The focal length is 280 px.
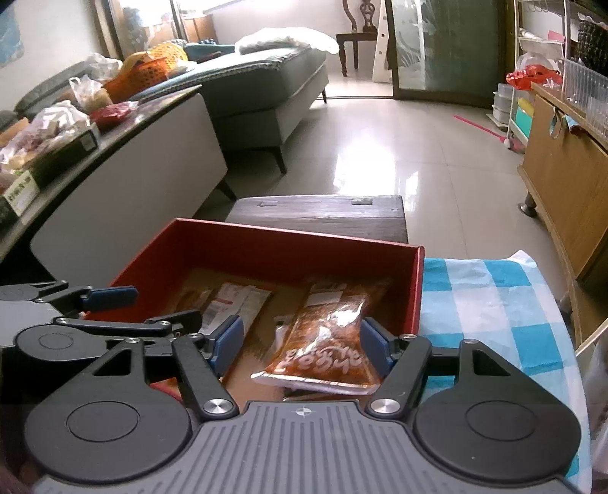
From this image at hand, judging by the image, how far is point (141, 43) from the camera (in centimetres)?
146.4

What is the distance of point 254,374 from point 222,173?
28.72 inches

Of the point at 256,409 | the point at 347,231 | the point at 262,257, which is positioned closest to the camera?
the point at 256,409

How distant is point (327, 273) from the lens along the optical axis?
27.2 centimetres

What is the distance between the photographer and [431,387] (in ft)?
0.616

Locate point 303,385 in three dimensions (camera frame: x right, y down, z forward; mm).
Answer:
(0, 89, 182)

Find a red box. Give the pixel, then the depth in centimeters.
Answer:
[243,246], 29.6 centimeters

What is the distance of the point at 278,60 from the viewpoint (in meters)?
0.671

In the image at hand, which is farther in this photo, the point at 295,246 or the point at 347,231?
the point at 347,231

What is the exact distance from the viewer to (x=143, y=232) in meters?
0.537

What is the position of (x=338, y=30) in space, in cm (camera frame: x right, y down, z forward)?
(33.0, -217.9, 206.5)

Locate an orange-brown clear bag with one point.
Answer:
(327, 342)

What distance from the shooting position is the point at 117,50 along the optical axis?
146.6 cm

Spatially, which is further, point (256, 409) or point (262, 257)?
point (262, 257)

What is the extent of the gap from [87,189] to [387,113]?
1383 mm

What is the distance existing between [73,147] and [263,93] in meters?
0.544

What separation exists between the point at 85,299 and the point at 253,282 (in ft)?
0.596

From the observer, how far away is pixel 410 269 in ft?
0.775

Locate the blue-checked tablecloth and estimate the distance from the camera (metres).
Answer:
[494,304], 0.244 metres

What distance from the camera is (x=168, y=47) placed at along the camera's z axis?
0.890 meters
